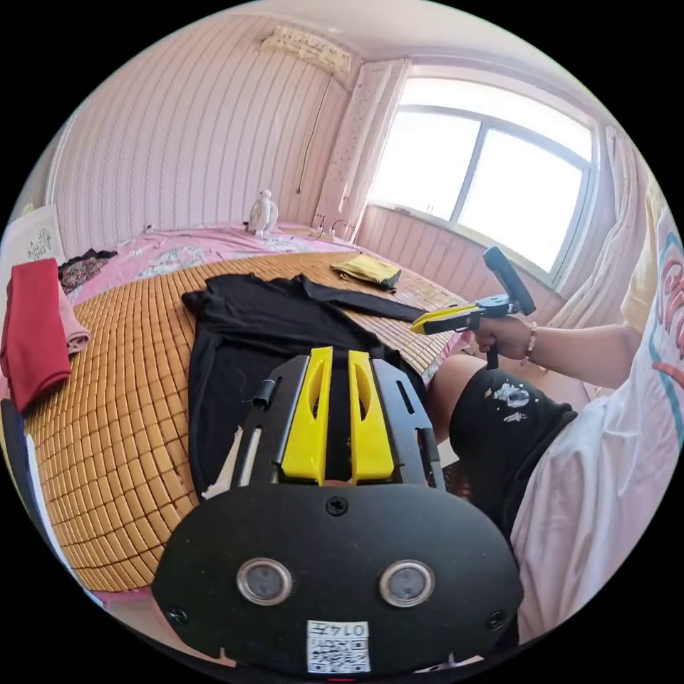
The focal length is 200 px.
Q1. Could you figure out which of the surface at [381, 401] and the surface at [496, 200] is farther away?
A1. the surface at [496, 200]

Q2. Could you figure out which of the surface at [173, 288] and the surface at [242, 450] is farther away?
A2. the surface at [173, 288]

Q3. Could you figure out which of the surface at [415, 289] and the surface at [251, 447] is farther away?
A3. the surface at [415, 289]

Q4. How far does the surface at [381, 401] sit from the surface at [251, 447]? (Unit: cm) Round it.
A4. ~6 cm

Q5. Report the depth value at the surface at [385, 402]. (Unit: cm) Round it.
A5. ~9 cm

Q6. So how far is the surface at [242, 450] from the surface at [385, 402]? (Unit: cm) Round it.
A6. ~6 cm

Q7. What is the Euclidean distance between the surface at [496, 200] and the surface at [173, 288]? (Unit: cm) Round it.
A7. ~198 cm

